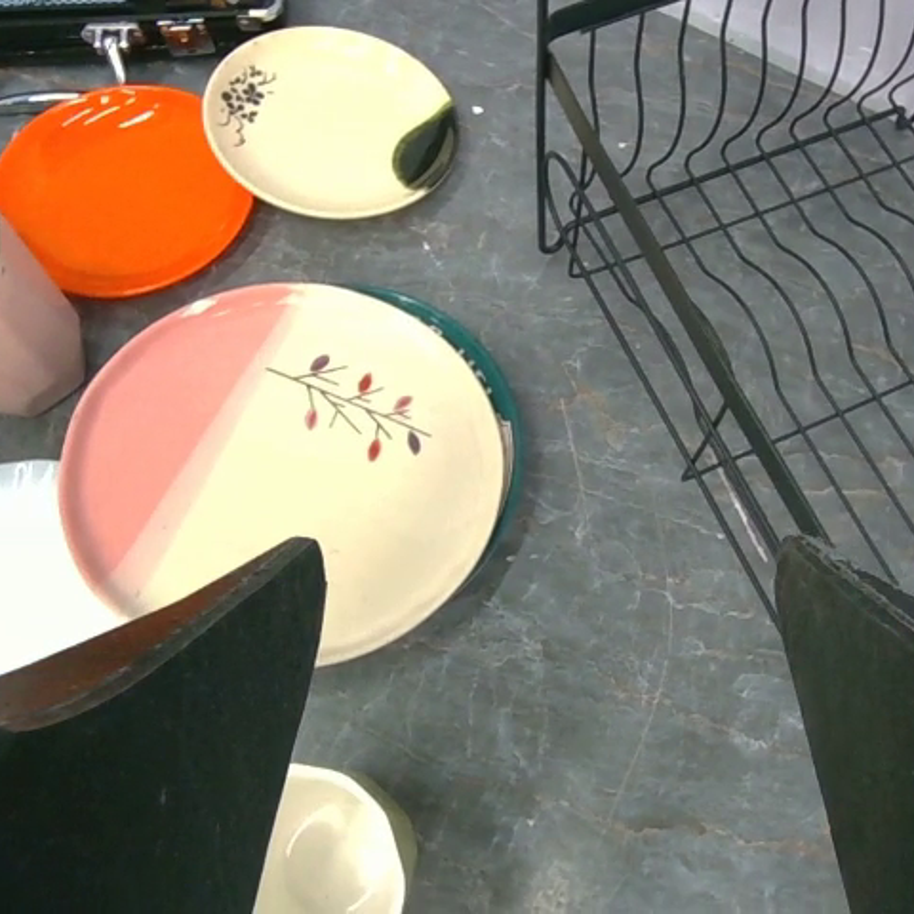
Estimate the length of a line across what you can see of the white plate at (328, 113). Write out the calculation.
Real size ≈ 14.9 cm
Opposite edges: (204, 122), (456, 122)
Size in the image = 456 - 204 = 252 px
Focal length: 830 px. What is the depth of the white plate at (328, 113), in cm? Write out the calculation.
Distance = focal length · real size / size in the image = 830 · 14.9 / 252 = 49.1 cm
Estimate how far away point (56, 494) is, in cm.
37.2
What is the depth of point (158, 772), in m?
0.088
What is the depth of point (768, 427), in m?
0.473
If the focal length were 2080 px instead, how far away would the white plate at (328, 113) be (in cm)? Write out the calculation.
Distance = focal length · real size / size in the image = 2080 · 14.9 / 252 = 123.0 cm
